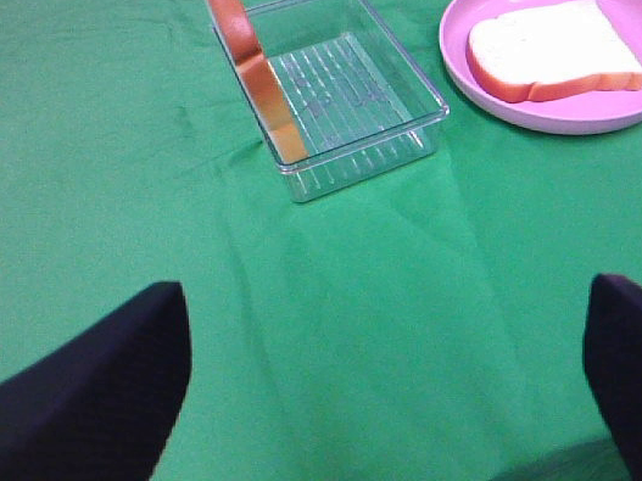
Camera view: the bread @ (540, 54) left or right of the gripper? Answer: Right
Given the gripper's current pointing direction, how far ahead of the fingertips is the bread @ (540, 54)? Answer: ~40.7cm
